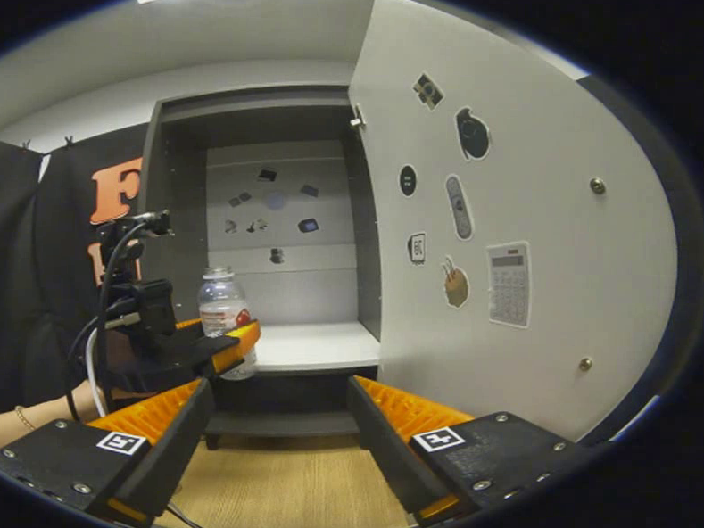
Q: Looking at this photo, what's the depth of the cabinet door @ [507, 214]? Report lengths in cm. Digits only.
A: 14.7
Q: Measured from the camera, is pixel [368, 334] farther than pixel [186, 294]? Yes or no?
A: yes
Q: Estimate how far from the lens pixel [335, 311] is. Report lengths in cm. Digits only.
A: 69.0
Q: What depth would a depth sensor at the camera report for pixel [236, 184]? Report lengths in cm. Digits only.
A: 65.0
